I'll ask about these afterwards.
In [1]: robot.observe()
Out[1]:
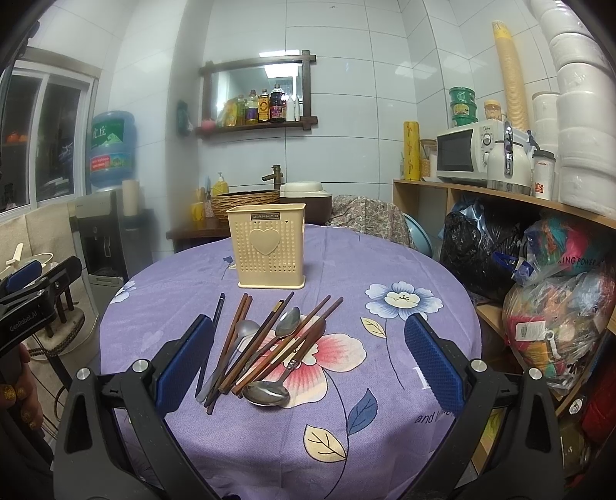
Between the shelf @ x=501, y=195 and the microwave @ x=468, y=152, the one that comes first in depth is the shelf.
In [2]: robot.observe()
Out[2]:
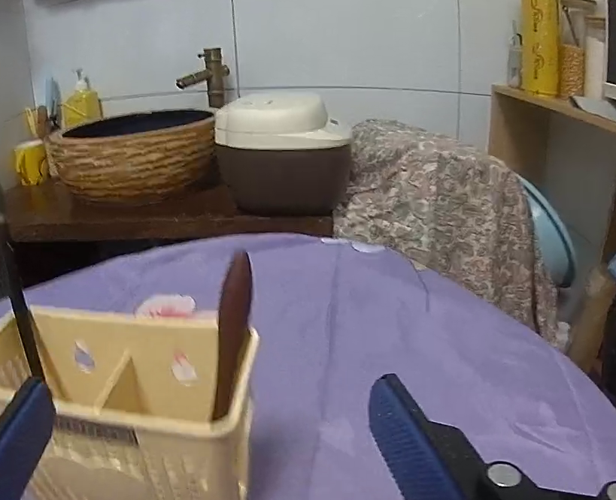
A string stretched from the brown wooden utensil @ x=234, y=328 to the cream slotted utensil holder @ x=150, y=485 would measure 8.4 centimeters.
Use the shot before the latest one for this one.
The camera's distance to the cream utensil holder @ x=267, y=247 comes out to 42.3 centimeters.
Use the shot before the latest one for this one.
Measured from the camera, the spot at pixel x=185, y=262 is 58.6 centimeters away.
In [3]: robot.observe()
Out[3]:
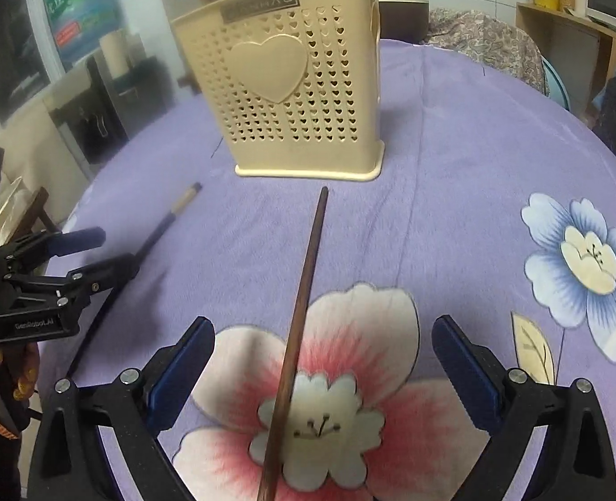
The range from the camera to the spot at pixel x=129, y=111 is 73.4 centimeters.
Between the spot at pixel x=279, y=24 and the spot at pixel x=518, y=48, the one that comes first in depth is the spot at pixel x=279, y=24.
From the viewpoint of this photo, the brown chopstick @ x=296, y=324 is 14.7 centimeters away.
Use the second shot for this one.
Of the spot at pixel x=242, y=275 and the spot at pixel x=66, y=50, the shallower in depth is the spot at pixel x=242, y=275.
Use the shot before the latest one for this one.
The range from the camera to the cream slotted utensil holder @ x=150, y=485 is 18.2 centimeters.
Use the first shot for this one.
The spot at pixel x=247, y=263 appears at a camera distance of 44.0 centimeters.
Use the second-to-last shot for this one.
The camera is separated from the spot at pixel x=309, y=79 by 113.0 centimeters.
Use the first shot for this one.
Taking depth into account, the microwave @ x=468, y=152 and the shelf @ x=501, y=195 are 34.4 centimeters apart.
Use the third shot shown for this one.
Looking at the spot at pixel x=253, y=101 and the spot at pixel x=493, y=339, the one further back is the spot at pixel x=253, y=101.
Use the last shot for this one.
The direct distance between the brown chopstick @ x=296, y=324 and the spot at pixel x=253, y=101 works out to 15.3 centimeters.
